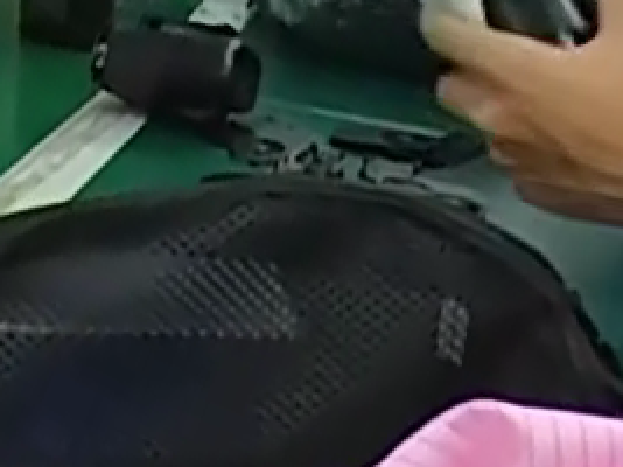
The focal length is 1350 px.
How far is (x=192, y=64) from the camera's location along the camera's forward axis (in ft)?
2.445

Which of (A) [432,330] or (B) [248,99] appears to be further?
(B) [248,99]

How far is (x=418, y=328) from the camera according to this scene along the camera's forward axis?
18.20 inches

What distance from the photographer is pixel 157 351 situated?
1.457 feet

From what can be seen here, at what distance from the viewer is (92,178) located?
69.8 centimetres

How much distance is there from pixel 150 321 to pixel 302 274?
5.3cm

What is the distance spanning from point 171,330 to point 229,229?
38 millimetres

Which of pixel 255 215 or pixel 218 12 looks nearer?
pixel 255 215

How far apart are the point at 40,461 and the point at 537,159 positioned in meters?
0.269

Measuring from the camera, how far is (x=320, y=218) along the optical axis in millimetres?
448

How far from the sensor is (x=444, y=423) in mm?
284

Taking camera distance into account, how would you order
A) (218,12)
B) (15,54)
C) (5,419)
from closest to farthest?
(5,419) < (15,54) < (218,12)

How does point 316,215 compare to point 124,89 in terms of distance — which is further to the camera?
point 124,89

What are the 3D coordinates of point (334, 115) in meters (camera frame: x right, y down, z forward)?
(0.013, -0.069, 0.797)

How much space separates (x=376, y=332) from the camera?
462 mm

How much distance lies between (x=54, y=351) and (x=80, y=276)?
0.026 meters

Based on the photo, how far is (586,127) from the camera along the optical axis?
584 millimetres

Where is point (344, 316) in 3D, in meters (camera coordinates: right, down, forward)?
(0.011, 0.028, 0.458)

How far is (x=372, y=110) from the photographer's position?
805 millimetres

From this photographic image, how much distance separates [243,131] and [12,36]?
20.6 centimetres

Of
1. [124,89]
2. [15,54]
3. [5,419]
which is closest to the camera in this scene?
[5,419]

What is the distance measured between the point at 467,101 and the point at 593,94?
63mm

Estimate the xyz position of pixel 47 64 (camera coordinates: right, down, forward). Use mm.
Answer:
(-174, -113, 884)
